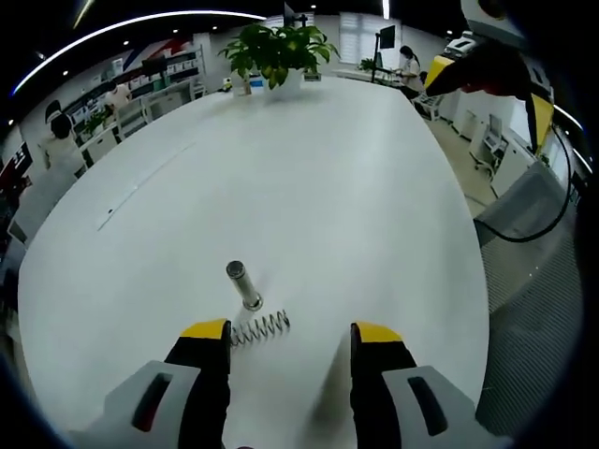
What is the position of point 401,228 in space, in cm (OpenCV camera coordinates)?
(12.3, -0.5, 20.5)

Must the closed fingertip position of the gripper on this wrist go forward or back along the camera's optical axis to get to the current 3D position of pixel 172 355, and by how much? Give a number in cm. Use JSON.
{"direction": "back", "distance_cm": 5.4}

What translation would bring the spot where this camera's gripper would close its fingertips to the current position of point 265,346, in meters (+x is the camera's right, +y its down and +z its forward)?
(-0.026, 0.028, 0.017)

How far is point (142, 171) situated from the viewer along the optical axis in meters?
0.33

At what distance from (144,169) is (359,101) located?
760 millimetres

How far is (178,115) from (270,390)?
968mm

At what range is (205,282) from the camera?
169mm

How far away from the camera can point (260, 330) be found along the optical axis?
141mm

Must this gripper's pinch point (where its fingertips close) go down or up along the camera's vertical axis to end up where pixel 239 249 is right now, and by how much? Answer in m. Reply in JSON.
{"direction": "up", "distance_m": 0.043}

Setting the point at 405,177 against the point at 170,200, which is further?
the point at 405,177

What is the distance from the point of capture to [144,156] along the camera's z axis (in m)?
0.38

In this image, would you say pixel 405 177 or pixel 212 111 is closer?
pixel 405 177

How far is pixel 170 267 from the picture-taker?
0.18 m

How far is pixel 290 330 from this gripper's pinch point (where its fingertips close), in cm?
3.2

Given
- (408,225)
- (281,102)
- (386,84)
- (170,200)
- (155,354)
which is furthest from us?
(386,84)

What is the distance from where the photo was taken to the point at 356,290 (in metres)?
0.16

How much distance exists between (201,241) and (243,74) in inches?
29.73

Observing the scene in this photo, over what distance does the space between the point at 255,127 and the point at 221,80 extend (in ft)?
3.73

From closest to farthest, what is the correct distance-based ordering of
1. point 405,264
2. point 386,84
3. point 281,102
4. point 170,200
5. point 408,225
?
point 405,264, point 408,225, point 170,200, point 281,102, point 386,84

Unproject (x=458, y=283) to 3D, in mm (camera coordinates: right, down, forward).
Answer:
(176, 54, 154)

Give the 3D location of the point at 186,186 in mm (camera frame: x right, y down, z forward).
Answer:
(-167, -73, 269)

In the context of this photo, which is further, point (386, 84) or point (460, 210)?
point (386, 84)

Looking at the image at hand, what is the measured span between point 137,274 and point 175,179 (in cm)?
18.4

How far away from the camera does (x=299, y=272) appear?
17.5 cm

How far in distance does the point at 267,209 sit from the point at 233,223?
4.2cm

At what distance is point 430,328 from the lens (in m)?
0.13

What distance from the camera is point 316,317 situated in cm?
14.8
